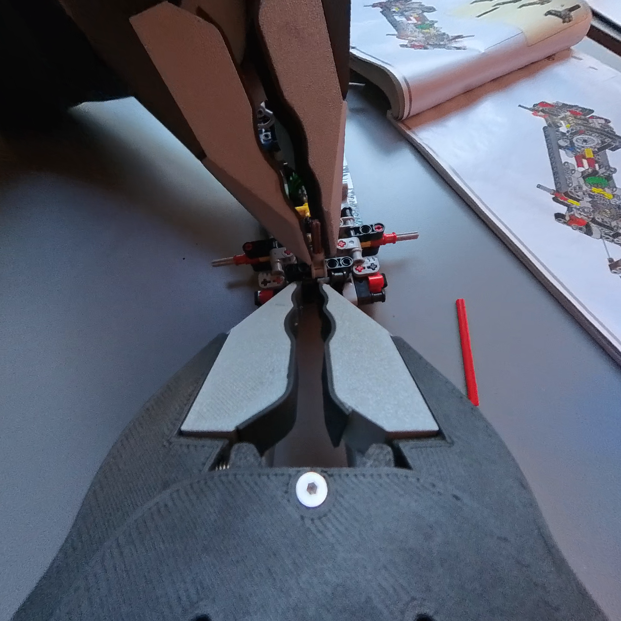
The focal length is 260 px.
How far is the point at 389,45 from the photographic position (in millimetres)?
228

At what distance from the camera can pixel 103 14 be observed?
0.079 metres

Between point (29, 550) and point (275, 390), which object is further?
point (29, 550)

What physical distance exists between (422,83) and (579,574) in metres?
0.310

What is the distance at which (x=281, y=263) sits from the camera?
152 millimetres

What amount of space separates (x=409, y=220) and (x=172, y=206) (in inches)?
7.38

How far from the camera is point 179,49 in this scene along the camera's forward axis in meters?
0.086

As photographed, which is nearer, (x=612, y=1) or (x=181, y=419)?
(x=181, y=419)

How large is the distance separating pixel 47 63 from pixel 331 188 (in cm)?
23.6

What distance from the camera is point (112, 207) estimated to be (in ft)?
0.709

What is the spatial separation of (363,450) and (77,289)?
0.736 feet

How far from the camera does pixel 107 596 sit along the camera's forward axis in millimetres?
38

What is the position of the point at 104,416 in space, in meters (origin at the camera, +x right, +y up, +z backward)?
(-0.122, -0.063, -0.155)

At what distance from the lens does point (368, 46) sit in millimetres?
230

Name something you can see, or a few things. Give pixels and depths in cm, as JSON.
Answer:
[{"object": "tan connector", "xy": [319, 272], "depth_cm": 13.6}, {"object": "grey table", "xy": [101, 302], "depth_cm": 18.4}, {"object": "short brown axle", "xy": [316, 235], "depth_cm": 12.3}]

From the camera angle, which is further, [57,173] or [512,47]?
[57,173]

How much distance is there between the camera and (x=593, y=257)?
0.167 meters

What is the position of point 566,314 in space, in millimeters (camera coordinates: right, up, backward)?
(156, -2, -159)
